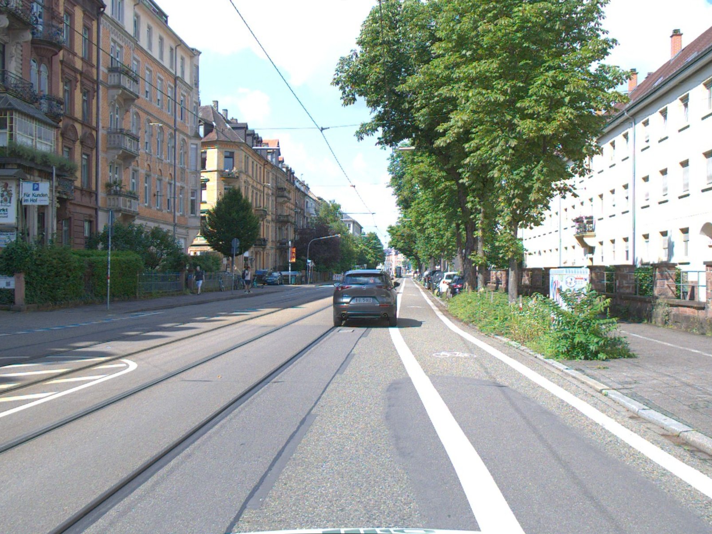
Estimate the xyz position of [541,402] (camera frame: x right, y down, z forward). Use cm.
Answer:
(223, 154, 868)

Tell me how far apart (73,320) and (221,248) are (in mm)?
44326

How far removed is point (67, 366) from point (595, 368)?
8534 millimetres

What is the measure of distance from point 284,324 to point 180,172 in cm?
4187

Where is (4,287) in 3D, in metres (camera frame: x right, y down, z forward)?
(-12.03, 0.66, 24.36)

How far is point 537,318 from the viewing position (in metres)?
15.9

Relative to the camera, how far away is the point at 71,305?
27.8 metres

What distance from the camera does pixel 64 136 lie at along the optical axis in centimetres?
3959

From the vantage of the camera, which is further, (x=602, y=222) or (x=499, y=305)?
(x=602, y=222)

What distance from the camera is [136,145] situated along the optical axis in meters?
47.8

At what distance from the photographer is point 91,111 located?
43359 millimetres

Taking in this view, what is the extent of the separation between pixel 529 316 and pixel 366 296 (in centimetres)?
511

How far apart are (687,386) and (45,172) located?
3053cm

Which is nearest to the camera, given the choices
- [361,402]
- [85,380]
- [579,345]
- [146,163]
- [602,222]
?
[361,402]

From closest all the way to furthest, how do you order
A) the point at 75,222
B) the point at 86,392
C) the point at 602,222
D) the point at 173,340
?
the point at 86,392, the point at 173,340, the point at 75,222, the point at 602,222

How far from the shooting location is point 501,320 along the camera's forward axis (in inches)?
719

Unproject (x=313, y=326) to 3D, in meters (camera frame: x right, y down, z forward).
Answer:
(-1.21, 1.59, 20.18)

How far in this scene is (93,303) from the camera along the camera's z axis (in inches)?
1178

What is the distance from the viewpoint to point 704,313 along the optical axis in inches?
664

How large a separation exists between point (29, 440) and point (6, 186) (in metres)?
20.8

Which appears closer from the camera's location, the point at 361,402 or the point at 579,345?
the point at 361,402

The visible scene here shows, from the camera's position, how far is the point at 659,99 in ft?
122
